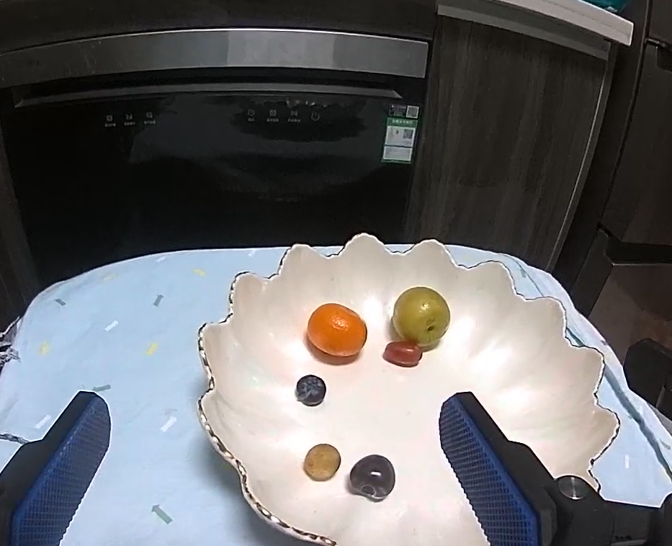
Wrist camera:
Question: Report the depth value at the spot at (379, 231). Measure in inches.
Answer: I'd say 26.5 in.

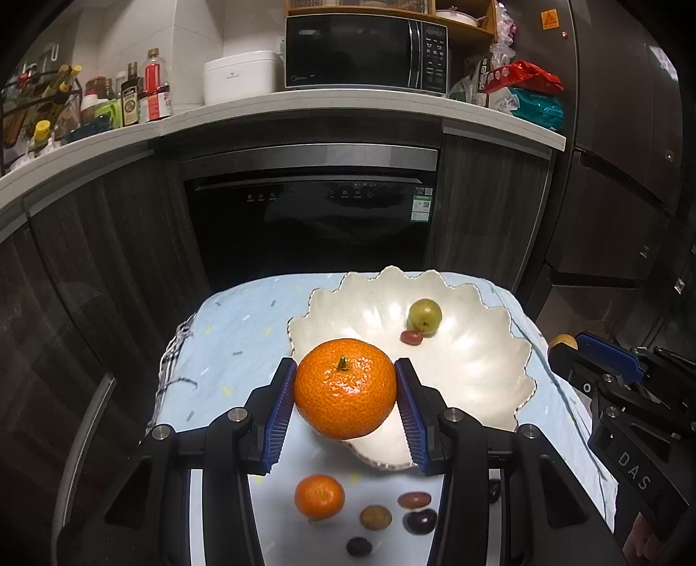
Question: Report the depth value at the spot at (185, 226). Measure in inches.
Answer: I'd say 22.8 in.

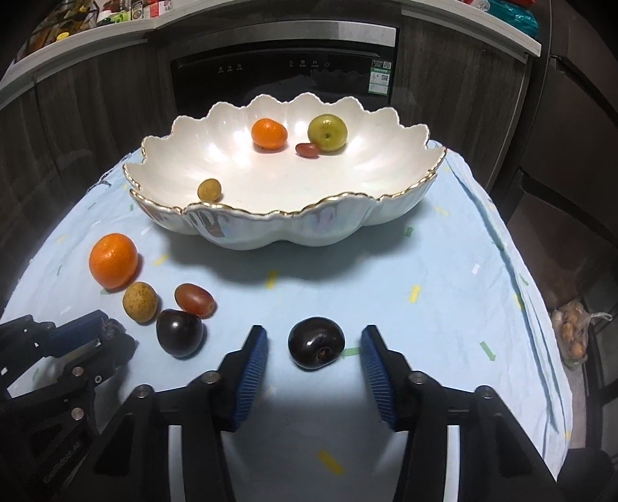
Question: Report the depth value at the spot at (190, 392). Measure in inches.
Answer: I'd say 2.6 in.

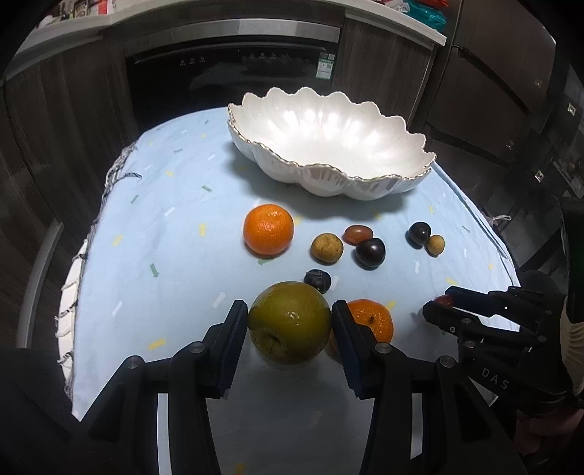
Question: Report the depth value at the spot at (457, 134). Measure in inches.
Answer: I'd say 21.9 in.

